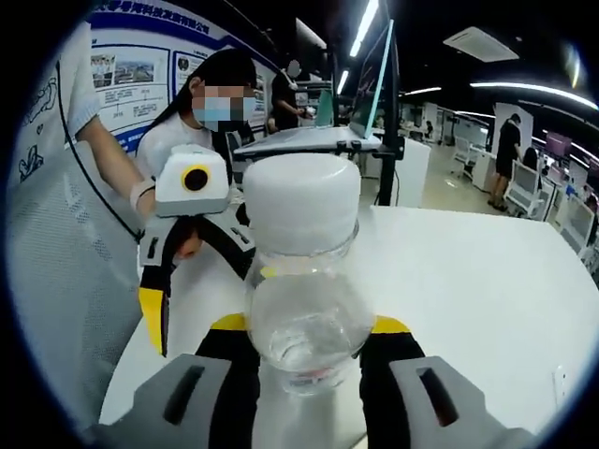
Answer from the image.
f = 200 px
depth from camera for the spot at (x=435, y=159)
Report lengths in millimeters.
approximately 3926 millimeters
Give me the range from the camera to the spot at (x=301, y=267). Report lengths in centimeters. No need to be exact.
approximately 6 centimeters
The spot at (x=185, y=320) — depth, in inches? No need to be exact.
approximately 7 inches
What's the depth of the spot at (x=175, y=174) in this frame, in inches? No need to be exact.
approximately 6 inches
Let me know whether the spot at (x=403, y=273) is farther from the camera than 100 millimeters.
yes
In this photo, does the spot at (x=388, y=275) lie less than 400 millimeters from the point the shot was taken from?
yes
